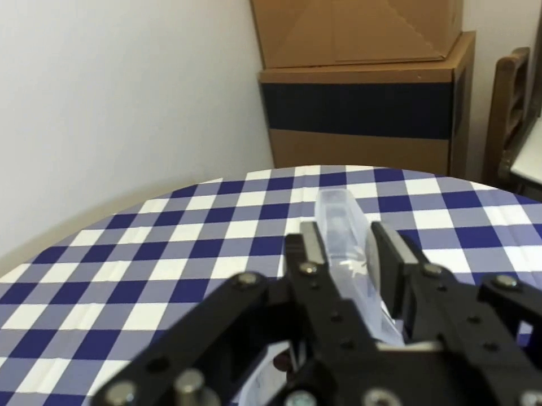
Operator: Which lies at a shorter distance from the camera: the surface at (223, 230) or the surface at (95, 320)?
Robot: The surface at (95, 320).
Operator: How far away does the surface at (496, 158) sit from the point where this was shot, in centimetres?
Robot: 103.0 cm.
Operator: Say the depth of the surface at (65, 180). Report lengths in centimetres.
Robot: 76.1 cm.
